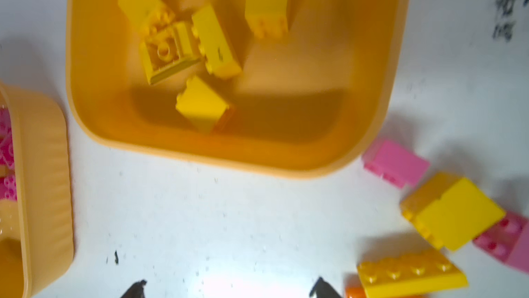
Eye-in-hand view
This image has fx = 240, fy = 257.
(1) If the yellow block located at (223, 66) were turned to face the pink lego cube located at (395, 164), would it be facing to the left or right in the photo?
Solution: Right
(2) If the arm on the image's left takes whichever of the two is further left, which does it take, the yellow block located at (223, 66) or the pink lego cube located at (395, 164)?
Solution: The yellow block
